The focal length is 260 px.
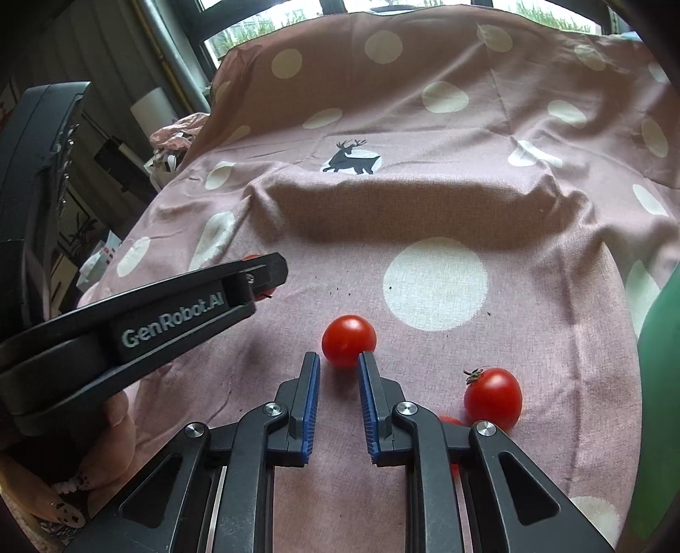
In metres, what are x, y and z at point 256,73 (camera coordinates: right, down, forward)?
(-0.166, -0.438, 0.372)

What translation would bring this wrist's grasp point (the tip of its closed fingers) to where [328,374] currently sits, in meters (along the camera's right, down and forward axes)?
(-0.007, 0.009, 0.011)

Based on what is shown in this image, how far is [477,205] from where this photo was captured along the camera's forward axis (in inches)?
6.01

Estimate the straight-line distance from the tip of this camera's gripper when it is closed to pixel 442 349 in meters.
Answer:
0.055

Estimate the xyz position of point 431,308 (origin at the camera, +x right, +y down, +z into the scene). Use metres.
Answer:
(0.053, 0.010, 0.146)

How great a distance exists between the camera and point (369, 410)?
80mm

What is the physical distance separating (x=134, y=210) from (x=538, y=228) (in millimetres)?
2124

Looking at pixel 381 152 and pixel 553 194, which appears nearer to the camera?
pixel 553 194

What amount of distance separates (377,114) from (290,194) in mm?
215

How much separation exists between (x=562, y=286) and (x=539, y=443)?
9.0 centimetres

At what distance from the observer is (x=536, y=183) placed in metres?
0.133

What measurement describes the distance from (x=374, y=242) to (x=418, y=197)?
0.045 m

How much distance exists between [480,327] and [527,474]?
0.096m

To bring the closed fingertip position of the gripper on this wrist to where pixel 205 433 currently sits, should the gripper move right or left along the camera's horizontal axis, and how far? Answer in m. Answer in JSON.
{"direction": "left", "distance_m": 0.042}

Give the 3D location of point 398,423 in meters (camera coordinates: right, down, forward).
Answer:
(0.019, 0.042, 0.075)

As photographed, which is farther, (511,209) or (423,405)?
(511,209)

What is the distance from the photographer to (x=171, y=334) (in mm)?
77

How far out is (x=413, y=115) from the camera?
0.907ft

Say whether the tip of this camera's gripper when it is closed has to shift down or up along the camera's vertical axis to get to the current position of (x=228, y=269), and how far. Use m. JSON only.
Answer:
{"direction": "up", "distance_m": 0.046}

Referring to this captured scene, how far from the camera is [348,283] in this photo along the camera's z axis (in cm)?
17.2

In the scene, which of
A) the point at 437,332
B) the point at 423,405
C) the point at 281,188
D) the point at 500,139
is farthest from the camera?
the point at 500,139

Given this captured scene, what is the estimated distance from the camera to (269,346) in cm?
15.9

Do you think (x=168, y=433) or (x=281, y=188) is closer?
(x=168, y=433)

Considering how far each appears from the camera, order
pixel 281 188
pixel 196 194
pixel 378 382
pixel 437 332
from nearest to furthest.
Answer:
1. pixel 378 382
2. pixel 437 332
3. pixel 281 188
4. pixel 196 194

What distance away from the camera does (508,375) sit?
93mm

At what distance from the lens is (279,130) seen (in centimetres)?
37.7

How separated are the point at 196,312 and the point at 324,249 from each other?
0.120m
